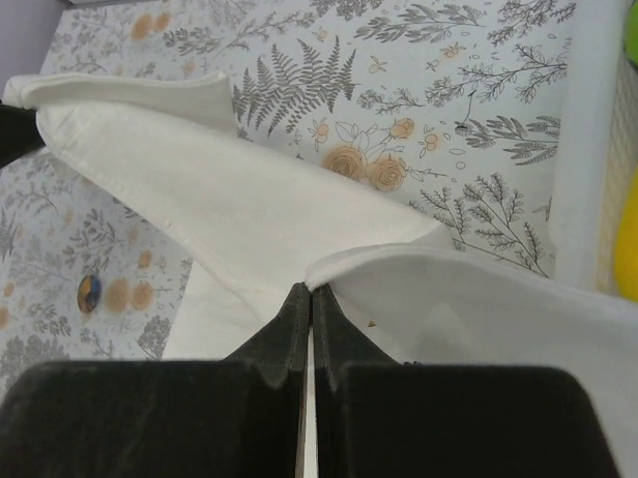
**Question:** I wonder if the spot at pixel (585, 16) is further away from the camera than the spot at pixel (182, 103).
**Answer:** No

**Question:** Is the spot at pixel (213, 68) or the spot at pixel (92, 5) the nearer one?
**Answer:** spot at pixel (213, 68)

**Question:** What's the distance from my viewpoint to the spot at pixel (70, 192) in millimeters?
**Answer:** 528

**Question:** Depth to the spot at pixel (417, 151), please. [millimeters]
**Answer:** 310

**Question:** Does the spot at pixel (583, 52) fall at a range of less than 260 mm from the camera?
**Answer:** Yes

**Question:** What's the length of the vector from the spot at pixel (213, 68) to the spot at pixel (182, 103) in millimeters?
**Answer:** 185

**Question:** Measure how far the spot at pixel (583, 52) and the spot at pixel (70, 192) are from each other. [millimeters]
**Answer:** 565

